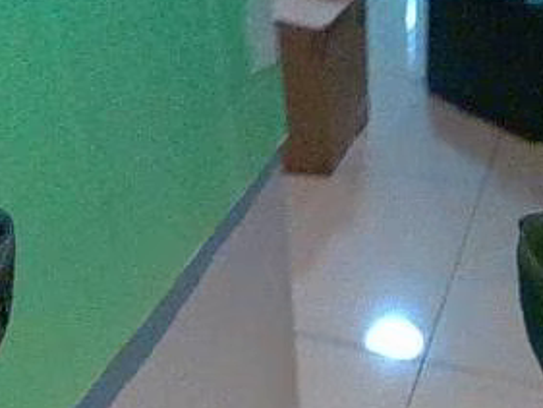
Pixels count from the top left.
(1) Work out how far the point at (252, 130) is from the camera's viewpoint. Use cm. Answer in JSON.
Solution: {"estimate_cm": 41.9}
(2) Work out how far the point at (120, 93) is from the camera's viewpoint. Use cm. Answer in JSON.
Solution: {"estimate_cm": 29.2}
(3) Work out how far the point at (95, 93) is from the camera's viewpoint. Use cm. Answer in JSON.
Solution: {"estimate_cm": 27.6}
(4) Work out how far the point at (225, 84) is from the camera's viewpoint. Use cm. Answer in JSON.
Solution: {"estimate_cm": 37.9}
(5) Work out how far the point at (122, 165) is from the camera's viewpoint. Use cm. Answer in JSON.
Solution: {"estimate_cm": 29.8}
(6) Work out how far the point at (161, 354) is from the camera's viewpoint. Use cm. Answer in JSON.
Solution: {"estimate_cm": 37.3}
